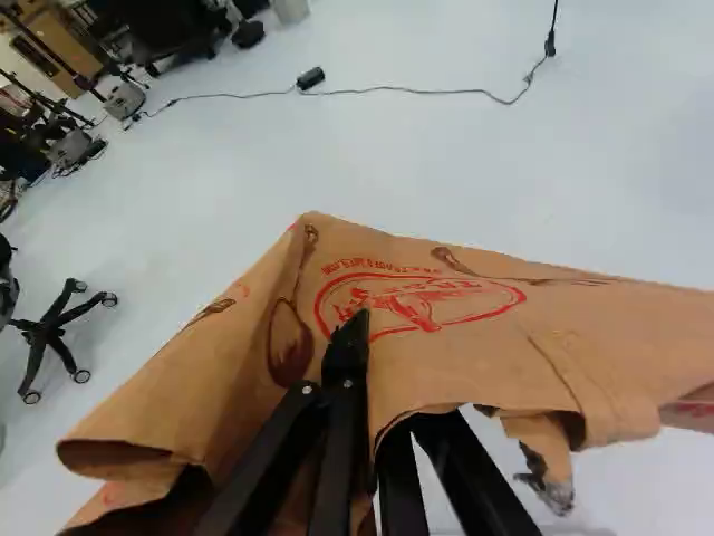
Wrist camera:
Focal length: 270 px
Give an estimate of the distance between the surface at <258, 231> and the surface at <444, 233>. Measure in metres. Reply in plain English.
Answer: The segment joining the surface at <258, 231> and the surface at <444, 233> has a length of 0.94 m.
Q: distance between the surface at <218, 159> and the surface at <531, 170> (metres)? Reply in plain English.
Answer: The distance of the surface at <218, 159> from the surface at <531, 170> is about 1.87 m.
Checking: how far is the surface at <218, 159> from my camera right now (metres)? Reply in plain English.
Answer: The z-distance from the camera to the surface at <218, 159> is 1.80 m.
Is the surface at <267, 26> further back in the scene than the surface at <123, 369>? Write 1 for yes and 0 for no.
Answer: 1
Depth of the surface at <258, 231> from the viewer (metres)? Reply in plain English.
Answer: The camera's distance to the surface at <258, 231> comes out to 1.39 m.
Depth of the surface at <531, 170> from the viewer (metres)? Reply in plain English.
Answer: Seen from the camera, the surface at <531, 170> lies at a depth of 1.08 m.
